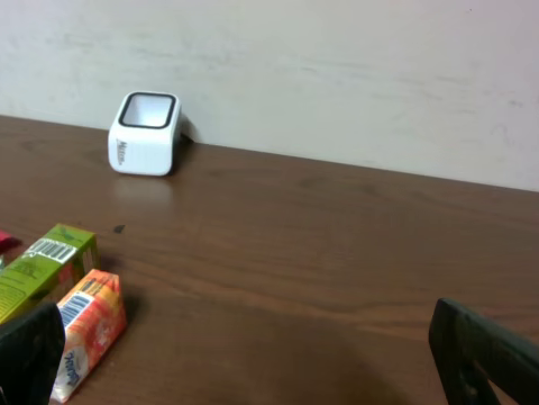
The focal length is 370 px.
When adding a border on one side to centre the white scanner, which side is left without a border, right or left? -> right
In a sideways sweep starting at the far right edge of the camera view, does the gripper line up with the white scanner before or after its current spot? -> after
Suppose the orange carton near (x=91, y=307) gets nudged to the right in the picture; would it end up more centred? -> yes
